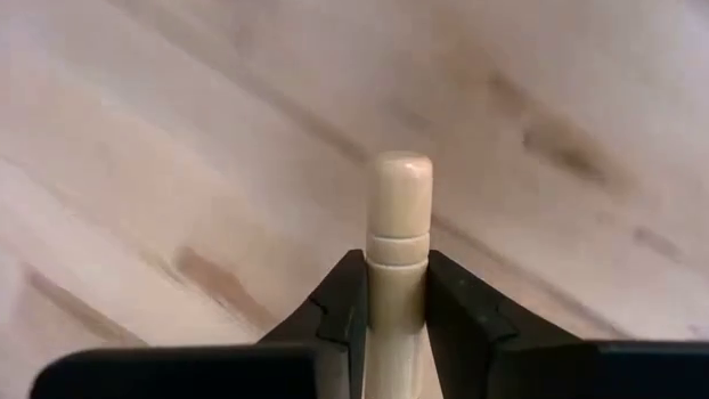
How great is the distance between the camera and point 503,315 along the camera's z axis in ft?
0.217

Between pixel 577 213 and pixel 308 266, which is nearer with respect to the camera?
pixel 577 213

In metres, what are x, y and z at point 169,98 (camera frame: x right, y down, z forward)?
(-0.068, -0.037, 0.138)

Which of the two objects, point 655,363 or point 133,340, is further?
point 133,340

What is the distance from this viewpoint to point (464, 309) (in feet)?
0.227

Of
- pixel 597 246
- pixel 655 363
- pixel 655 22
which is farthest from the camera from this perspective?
pixel 597 246

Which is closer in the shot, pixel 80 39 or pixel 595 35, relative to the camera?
pixel 595 35

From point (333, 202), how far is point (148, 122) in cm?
7.7

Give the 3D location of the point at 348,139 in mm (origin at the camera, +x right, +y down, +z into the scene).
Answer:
(-2, -21, 132)

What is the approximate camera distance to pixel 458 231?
0.135 meters

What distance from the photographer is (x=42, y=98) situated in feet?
0.481

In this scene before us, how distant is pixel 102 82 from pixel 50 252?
8.4 centimetres

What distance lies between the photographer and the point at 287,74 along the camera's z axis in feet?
0.423

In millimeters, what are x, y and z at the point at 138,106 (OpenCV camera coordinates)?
(-82, -35, 141)

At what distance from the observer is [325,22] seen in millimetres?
122

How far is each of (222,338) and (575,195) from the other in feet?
0.505

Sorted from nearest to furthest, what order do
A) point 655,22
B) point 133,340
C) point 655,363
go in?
point 655,363 → point 655,22 → point 133,340

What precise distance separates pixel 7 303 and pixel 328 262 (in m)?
0.164

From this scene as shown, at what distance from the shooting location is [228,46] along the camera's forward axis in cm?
12.9

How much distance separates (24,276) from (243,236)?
11.5cm

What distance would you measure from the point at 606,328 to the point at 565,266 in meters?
0.031

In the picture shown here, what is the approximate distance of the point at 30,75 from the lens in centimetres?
14.5

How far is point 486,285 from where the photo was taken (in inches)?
3.13
